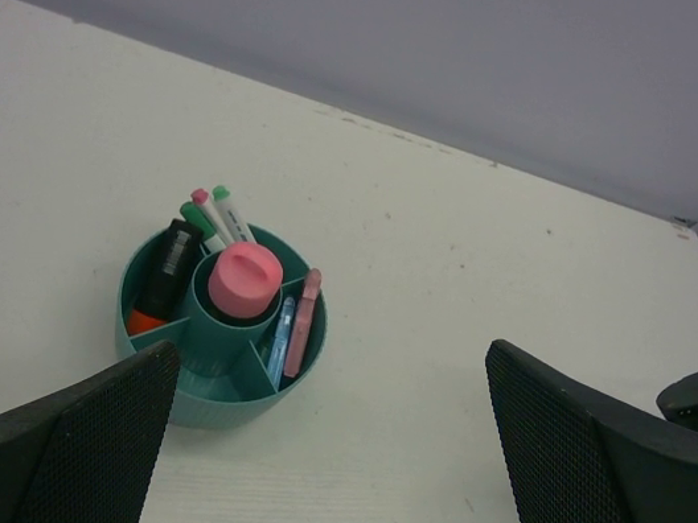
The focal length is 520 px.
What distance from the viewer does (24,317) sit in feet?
1.299

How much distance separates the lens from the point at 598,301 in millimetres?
695

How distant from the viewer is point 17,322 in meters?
0.392

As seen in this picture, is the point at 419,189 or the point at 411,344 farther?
the point at 419,189

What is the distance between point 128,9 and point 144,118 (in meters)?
0.153

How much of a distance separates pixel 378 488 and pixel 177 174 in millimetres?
358

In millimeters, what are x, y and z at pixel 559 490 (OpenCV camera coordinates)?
(41, 44, 96)

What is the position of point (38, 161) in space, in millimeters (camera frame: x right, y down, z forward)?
(-281, -90, 472)

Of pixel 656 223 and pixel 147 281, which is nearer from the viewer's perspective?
pixel 147 281

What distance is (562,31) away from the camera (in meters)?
0.633

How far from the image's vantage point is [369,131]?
2.254 ft

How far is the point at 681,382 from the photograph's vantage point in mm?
366

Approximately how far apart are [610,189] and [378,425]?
64.2 cm

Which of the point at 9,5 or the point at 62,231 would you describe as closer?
the point at 62,231

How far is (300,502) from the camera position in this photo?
40.4 cm

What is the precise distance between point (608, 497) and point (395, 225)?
543 millimetres

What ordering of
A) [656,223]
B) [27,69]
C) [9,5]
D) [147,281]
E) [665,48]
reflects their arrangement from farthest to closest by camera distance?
1. [656,223]
2. [665,48]
3. [9,5]
4. [27,69]
5. [147,281]

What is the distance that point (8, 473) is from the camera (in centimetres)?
7.6

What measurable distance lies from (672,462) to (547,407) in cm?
4.0

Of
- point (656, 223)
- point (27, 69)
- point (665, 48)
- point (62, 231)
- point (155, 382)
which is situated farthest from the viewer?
point (656, 223)

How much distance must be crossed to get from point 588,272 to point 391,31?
41.9 centimetres

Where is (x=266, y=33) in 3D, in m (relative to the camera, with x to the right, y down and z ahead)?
(-0.099, -0.273, 0.630)

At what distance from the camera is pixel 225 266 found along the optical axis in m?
0.314
